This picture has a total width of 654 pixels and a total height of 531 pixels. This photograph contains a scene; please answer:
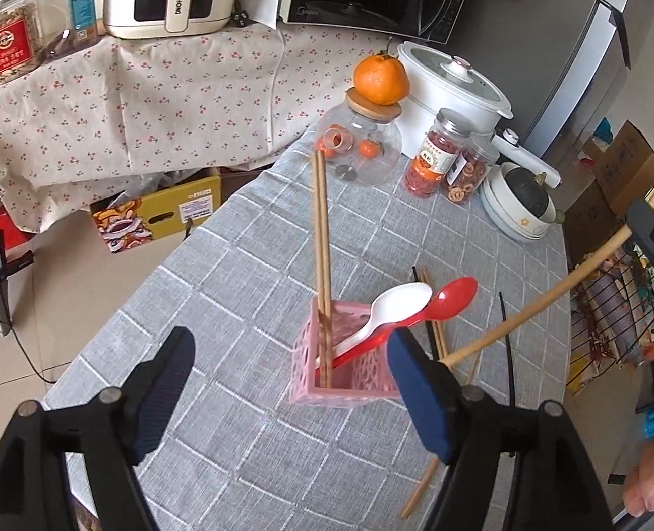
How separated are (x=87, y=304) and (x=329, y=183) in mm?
532

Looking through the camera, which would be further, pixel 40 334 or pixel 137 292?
pixel 40 334

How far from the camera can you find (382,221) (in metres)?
0.441

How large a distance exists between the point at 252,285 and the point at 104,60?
41.9cm

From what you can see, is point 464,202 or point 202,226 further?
point 464,202

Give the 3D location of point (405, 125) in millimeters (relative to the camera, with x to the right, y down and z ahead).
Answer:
(142, -240, 487)

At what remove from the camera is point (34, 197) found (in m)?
0.376

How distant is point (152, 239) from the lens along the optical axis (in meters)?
0.591

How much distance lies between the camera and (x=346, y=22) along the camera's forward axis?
44.3cm

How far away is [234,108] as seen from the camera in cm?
52.3

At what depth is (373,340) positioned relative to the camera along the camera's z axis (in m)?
0.248

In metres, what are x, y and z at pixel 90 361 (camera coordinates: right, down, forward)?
(-0.239, 0.104, 0.240)

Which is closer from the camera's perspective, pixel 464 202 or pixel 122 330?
pixel 122 330

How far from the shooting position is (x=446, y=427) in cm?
7.0

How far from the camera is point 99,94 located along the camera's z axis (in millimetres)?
336

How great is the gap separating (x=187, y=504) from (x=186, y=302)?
0.700 ft

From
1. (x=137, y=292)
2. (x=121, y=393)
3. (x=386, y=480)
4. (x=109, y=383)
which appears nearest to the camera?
(x=121, y=393)

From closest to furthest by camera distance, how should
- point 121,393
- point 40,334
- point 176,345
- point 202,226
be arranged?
point 121,393 → point 176,345 → point 202,226 → point 40,334

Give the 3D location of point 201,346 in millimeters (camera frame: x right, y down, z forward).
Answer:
(-124, 84, 287)

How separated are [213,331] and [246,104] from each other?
448mm

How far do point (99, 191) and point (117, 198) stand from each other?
0.160ft

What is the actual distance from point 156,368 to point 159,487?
237 mm

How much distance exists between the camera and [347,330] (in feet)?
0.892
